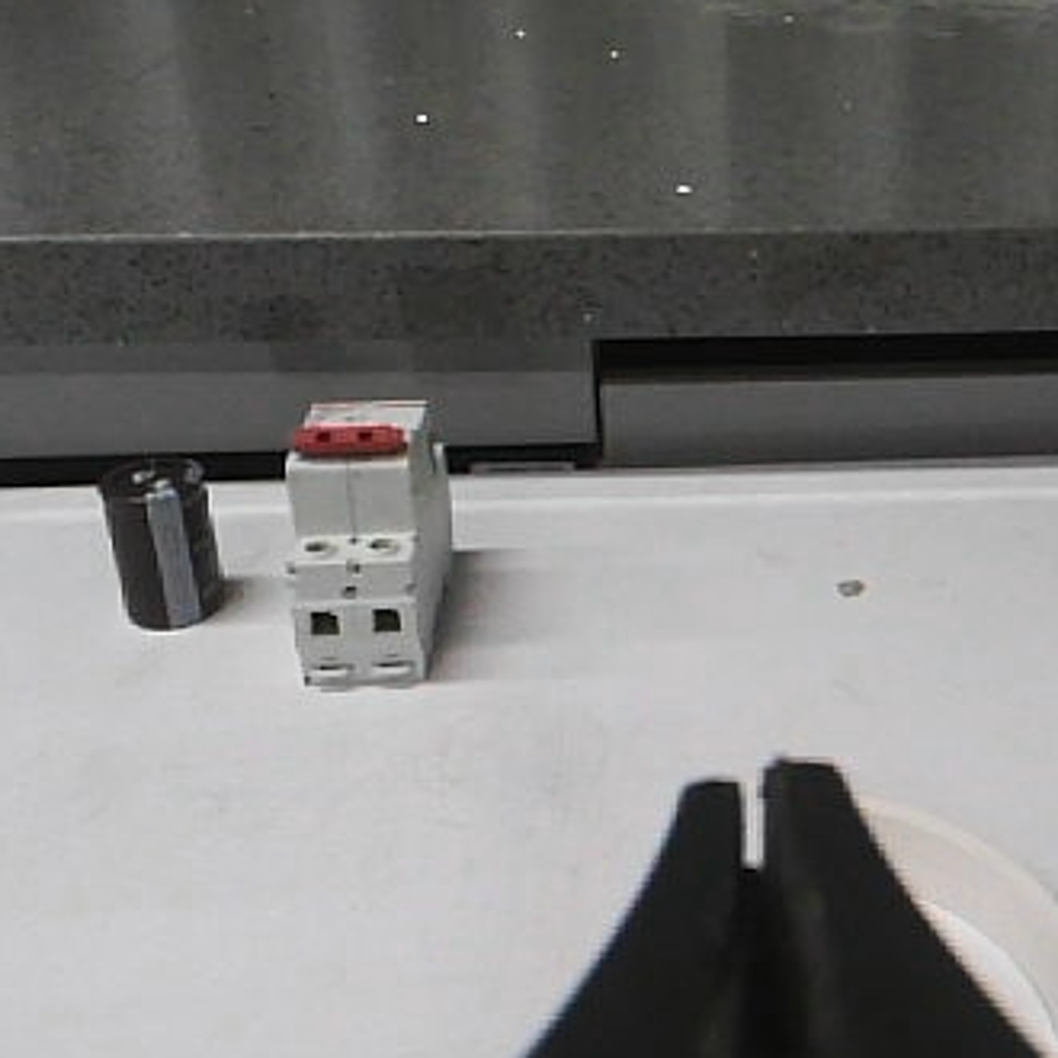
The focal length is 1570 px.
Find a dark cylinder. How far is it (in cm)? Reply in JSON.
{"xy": [165, 543], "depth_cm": 48.0}
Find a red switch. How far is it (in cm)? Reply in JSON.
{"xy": [363, 549], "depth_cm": 44.9}
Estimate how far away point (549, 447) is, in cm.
59.8
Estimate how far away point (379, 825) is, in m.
0.41
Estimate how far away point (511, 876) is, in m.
0.39
